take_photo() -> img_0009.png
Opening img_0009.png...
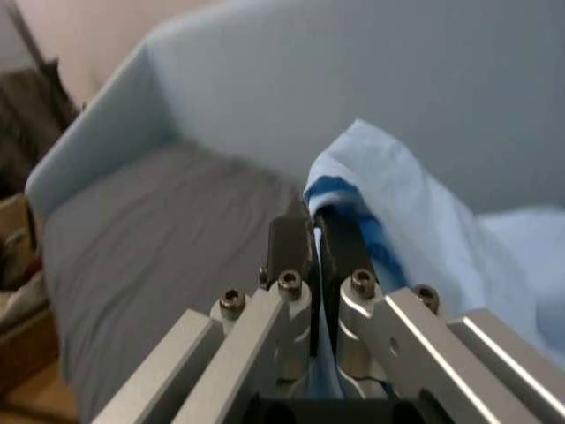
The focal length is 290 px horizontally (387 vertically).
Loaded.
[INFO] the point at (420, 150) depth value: 20.6 inches.
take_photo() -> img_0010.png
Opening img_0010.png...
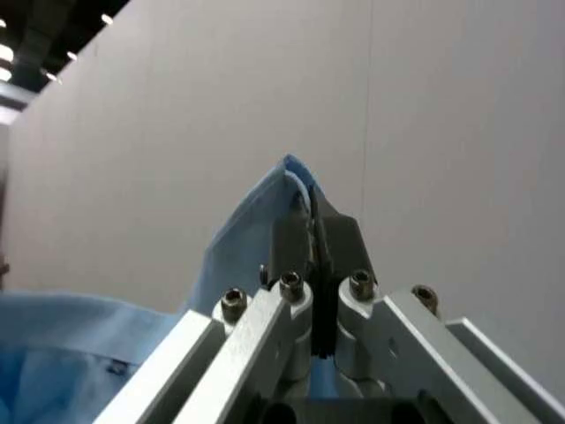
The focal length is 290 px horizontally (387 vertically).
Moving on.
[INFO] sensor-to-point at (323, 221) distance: 4.7 inches.
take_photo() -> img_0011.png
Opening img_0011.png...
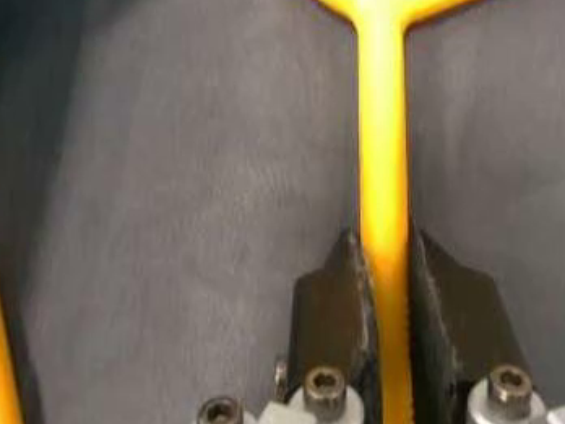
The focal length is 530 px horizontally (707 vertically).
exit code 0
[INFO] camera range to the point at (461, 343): 3.8 inches.
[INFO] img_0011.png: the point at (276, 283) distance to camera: 6.1 inches.
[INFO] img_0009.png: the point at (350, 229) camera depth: 4.9 inches.
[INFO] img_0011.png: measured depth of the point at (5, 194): 6.4 inches.
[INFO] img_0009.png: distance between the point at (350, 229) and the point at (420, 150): 18.4 inches.
